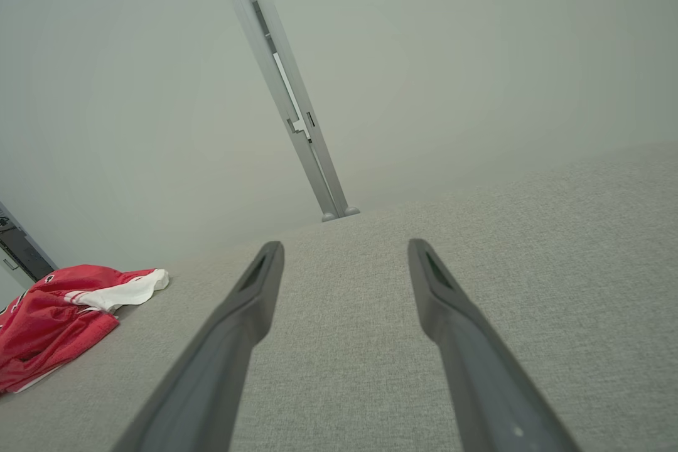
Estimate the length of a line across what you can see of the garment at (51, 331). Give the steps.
Real size ≈ 10.9 cm
Opposite edges: (24, 292), (71, 360)
Apparent size = sqrt((71 - 24)^2 + (360 - 292)^2) = 83 px
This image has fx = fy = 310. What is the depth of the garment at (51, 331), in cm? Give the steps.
Distance = focal length * real size / apparent size = 310 * 10.9 / 83 = 40.7 cm
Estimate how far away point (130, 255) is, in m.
0.989
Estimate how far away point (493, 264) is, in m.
0.283
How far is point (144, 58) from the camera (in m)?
0.699
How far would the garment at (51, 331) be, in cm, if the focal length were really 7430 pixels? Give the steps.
Distance = focal length * real size / apparent size = 7430 * 10.9 / 83 = 975.7 cm
